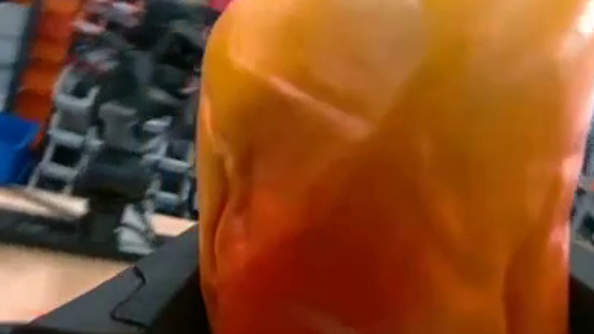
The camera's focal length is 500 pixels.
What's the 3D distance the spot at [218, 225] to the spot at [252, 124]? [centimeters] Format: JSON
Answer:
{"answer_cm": 1.5}
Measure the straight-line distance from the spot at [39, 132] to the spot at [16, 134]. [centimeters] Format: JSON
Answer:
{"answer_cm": 9.7}
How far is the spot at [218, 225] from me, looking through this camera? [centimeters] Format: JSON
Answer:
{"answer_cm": 6.5}
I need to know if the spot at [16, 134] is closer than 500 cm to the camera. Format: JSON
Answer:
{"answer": true}
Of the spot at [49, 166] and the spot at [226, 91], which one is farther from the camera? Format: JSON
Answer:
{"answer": "spot at [49, 166]"}
